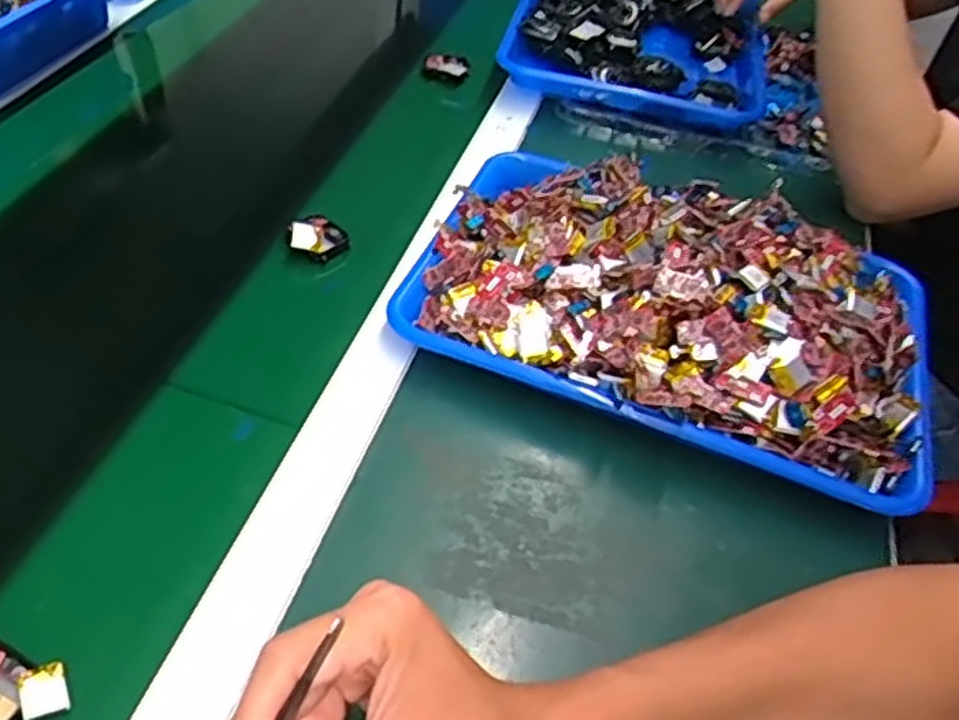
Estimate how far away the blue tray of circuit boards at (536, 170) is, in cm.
57.1
